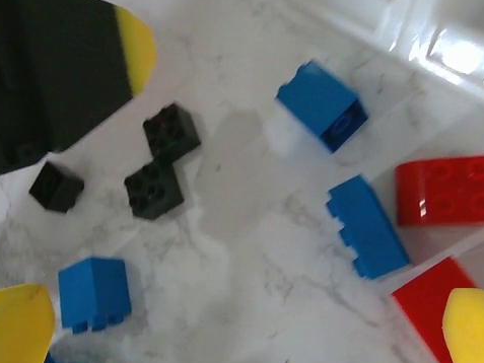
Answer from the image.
[request] Tell me which of the oblong blue brick at x=366, y=226 and the square blue brick at x=323, y=104 sits nearer to the lens.
[reply] The oblong blue brick.
[request] teleop here, will the square blue brick at x=323, y=104 fit between the pads at 0.08 metres open?
[reply] Yes.
[request] how long is the thing, the square blue brick at x=323, y=104
In m, please.
[reply] 0.048 metres.
